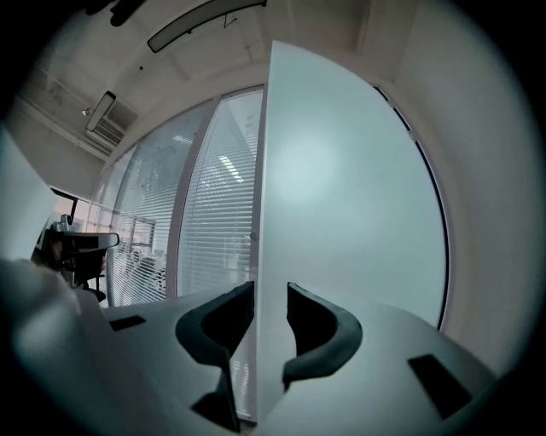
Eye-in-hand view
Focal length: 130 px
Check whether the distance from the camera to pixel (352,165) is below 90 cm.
Yes
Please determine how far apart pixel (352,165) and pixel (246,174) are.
About 50 cm, straight-line.
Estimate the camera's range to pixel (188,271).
I'd say 53 cm.
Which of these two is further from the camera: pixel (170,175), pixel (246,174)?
pixel (170,175)
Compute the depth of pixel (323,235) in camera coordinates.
46 cm from the camera.
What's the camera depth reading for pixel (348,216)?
Maybe 47 cm.
